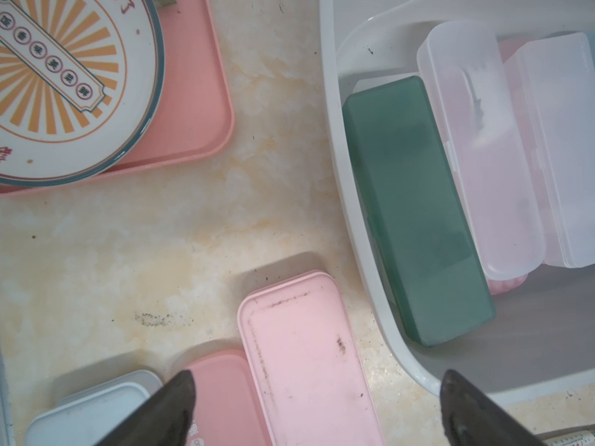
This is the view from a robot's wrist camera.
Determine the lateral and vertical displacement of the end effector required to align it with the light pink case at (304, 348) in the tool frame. left by 0.4 centimetres / down by 8.4 centimetres
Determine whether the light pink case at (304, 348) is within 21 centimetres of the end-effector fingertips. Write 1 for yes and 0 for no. 1
